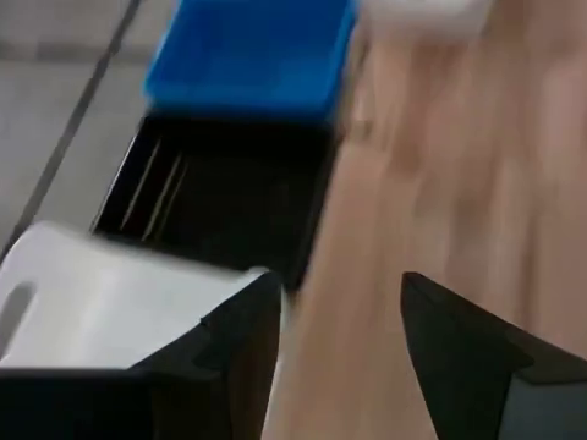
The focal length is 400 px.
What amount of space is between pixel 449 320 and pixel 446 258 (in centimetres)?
37.4

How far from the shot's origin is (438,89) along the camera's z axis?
50.0 cm

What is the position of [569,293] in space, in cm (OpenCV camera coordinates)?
(27.7, 7.4, 38.1)

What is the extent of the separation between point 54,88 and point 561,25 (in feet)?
7.16

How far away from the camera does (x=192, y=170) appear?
373 millimetres

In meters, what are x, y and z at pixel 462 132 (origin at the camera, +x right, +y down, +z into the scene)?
(0.205, -0.106, 0.470)

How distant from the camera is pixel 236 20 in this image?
35.1 cm

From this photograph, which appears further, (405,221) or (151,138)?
(405,221)

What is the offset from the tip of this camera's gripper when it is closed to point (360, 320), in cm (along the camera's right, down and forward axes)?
(5.8, 8.9, 31.7)

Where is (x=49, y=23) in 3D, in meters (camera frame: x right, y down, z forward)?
(-1.327, -1.069, 2.209)

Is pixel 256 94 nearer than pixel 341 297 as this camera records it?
Yes

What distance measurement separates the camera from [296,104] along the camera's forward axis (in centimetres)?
27.3

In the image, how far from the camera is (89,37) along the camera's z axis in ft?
6.83

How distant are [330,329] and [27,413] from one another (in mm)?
413

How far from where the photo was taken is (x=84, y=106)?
1.91 m

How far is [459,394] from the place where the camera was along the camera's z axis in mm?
75

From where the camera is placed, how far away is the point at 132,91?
72.47 inches

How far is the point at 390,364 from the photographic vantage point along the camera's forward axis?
0.40 meters

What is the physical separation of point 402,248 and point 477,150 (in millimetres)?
149

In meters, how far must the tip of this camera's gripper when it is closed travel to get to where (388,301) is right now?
0.34

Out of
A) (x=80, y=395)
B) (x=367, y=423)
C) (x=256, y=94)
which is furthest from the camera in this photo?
(x=367, y=423)

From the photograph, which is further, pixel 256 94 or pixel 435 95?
pixel 435 95

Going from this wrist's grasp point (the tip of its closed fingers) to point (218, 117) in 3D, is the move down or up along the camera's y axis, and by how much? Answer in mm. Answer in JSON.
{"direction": "up", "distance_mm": 98}

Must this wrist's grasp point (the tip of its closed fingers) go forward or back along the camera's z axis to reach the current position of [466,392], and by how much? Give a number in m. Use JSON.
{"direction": "back", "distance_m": 0.039}

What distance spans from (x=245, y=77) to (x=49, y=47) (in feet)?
7.59

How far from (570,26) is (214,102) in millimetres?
483

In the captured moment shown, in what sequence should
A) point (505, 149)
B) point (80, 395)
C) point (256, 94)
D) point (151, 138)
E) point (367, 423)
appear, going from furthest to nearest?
point (505, 149)
point (367, 423)
point (151, 138)
point (256, 94)
point (80, 395)
